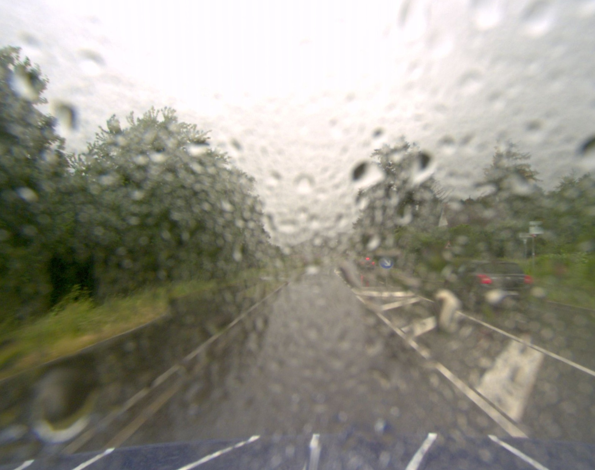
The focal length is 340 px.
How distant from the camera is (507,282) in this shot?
8836 mm

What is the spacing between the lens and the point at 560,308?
33.0 ft

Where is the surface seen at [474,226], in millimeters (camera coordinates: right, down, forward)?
(24126, -1140, 45484)

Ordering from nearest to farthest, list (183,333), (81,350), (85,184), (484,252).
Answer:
1. (81,350)
2. (183,333)
3. (85,184)
4. (484,252)

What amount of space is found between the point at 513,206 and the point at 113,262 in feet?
200

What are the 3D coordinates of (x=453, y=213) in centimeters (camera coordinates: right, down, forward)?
(2211, -290, 4729)

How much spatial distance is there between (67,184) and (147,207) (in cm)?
521

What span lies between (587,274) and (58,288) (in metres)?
27.9

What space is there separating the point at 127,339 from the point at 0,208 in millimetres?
9858

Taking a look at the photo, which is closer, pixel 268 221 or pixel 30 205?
pixel 30 205

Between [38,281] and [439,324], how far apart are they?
73.1 feet

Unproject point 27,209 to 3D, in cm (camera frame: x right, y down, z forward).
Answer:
(-1033, -90, 1405)

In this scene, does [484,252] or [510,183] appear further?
[510,183]

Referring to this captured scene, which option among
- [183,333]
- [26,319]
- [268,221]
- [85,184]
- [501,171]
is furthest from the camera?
[501,171]

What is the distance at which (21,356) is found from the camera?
5.66m

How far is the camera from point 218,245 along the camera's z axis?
1158 inches

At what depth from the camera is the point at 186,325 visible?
8.46 metres

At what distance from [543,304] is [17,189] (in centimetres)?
1737

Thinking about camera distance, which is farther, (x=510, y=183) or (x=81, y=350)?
(x=510, y=183)

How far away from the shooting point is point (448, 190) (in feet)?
200

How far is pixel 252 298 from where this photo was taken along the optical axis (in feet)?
45.0

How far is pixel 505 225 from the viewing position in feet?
131

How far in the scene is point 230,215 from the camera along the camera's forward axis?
1083 inches
